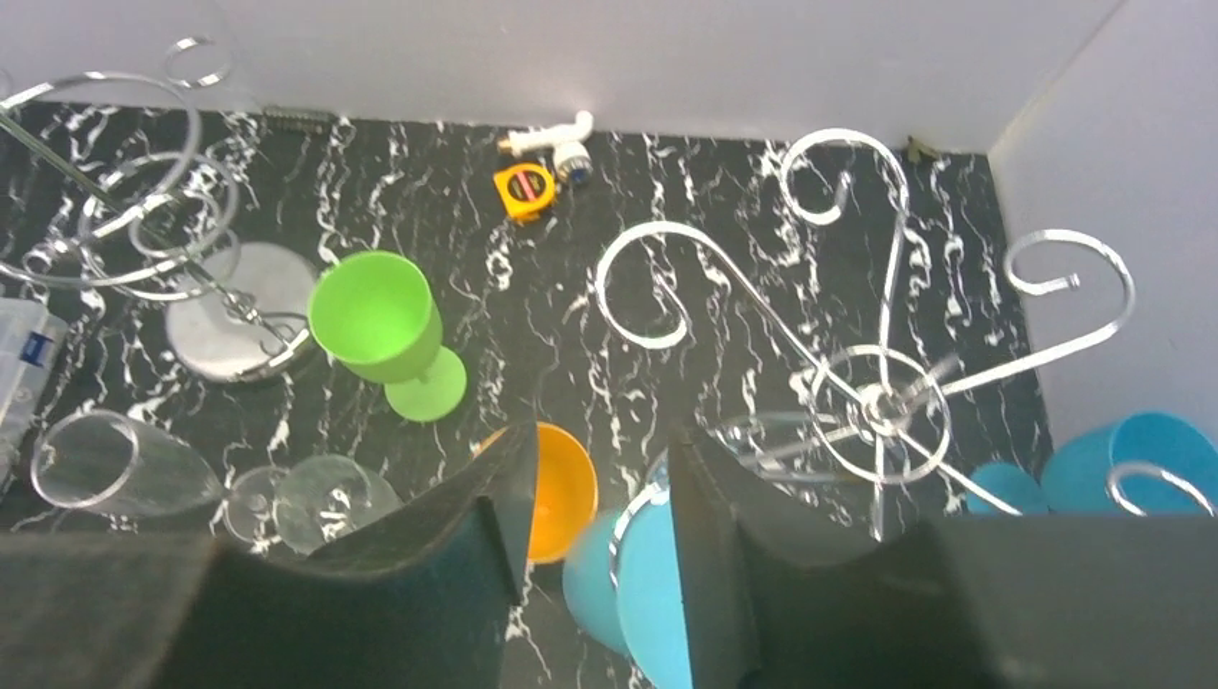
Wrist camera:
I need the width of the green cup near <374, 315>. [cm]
7.5 centimetres, roughly.
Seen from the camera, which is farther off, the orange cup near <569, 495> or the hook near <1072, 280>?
The hook, I'd say.
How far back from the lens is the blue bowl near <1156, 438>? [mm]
The blue bowl near <1156, 438> sits about 436 millimetres away.
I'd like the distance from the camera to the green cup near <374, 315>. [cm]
I'd say 46.5 centimetres.
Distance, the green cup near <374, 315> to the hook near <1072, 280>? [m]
About 0.599 metres apart.
